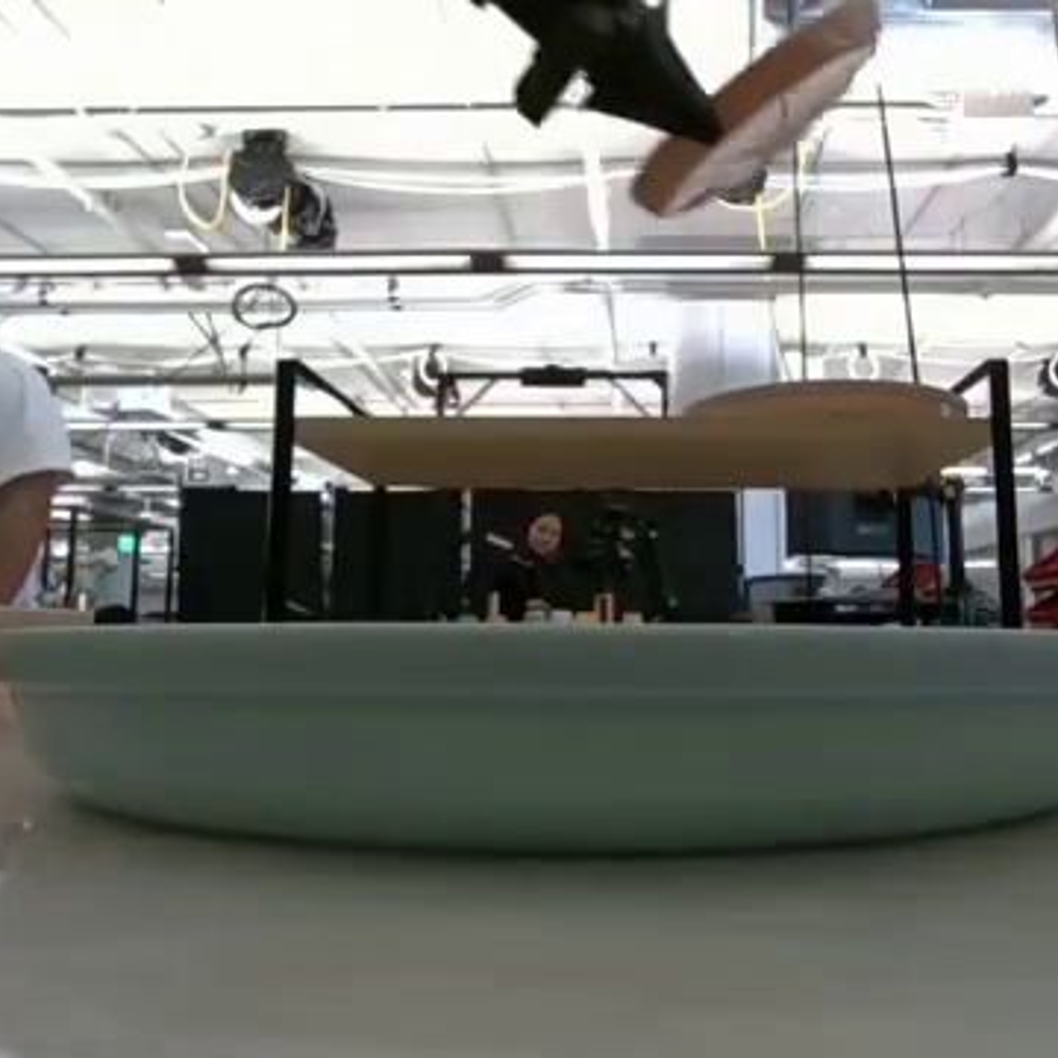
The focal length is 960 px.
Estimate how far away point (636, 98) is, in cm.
51.1
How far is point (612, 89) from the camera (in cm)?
50.7
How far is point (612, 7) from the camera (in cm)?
44.1
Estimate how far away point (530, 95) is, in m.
0.447
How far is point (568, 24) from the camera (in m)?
0.424
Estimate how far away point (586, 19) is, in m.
0.423
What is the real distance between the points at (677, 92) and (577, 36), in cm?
9.6
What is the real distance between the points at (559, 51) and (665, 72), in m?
0.086
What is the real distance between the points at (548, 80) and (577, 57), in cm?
1.8
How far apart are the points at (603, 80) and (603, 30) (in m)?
0.065
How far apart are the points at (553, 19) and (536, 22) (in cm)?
7.4
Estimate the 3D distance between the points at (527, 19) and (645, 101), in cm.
7.2
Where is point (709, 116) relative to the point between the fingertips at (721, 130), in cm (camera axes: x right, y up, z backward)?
-0.7, 0.3, 1.2
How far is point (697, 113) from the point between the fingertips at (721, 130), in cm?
2.0
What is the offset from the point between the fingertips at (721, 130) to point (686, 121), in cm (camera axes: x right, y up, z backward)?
-2.0, 0.1, 1.0
